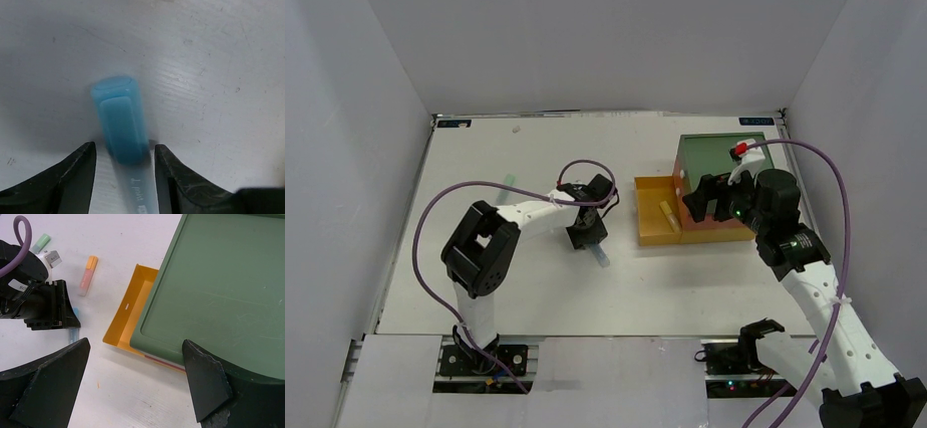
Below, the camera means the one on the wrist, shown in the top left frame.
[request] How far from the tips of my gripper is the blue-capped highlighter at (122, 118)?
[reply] ~1.2 inches
